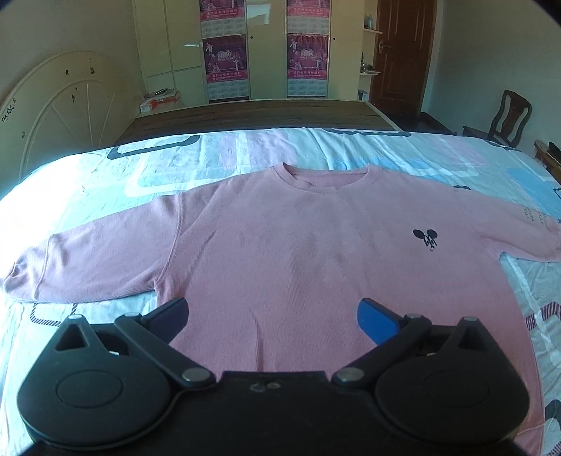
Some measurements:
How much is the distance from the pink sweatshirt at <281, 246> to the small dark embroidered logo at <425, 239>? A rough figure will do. roughly 22 cm
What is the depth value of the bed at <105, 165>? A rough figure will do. roughly 51 cm
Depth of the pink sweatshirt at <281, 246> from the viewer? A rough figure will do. roughly 34 cm
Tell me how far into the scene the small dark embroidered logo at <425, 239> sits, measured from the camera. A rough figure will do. roughly 34 cm
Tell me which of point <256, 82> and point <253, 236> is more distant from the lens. point <256, 82>
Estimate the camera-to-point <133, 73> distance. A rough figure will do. roughly 166 cm
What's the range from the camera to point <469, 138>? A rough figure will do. roughly 61 cm
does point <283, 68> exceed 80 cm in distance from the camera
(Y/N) Y
